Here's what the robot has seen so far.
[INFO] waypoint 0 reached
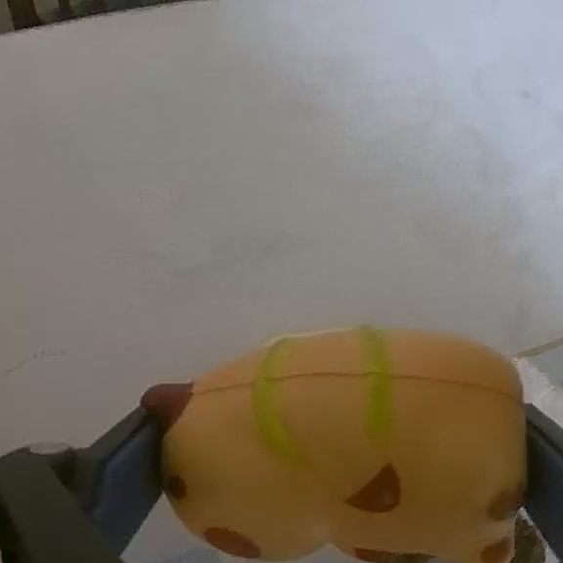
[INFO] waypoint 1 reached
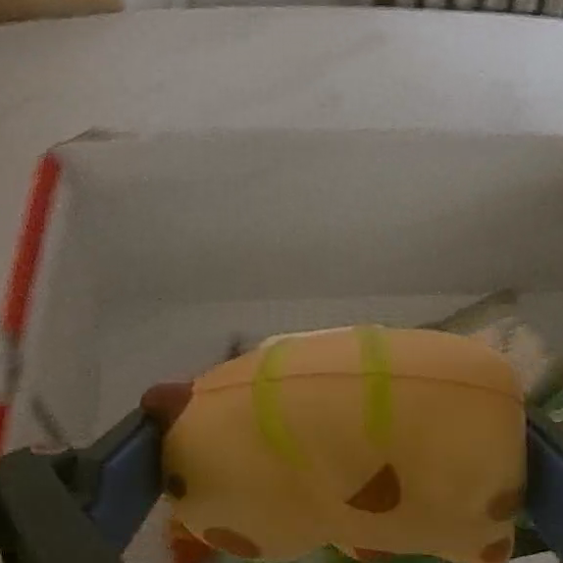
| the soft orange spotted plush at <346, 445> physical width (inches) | 1.7 |
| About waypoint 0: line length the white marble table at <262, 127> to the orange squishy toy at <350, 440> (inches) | 12.0 |
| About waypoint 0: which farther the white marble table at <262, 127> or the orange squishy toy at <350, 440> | white marble table |
